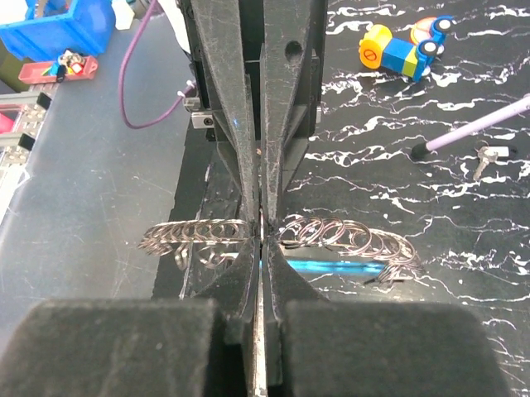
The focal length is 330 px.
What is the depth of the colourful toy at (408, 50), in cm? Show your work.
True size ≈ 12.1 cm
Edges: (360, 57), (439, 47)
Size in pixels = √((439 - 360)² + (57 - 47)²) = 80 px
Depth = focal length · true size / size in pixels = 330 · 12.1 / 80 = 49.9 cm
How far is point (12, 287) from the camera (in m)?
0.592
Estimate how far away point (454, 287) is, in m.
0.418
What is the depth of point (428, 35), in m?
0.505
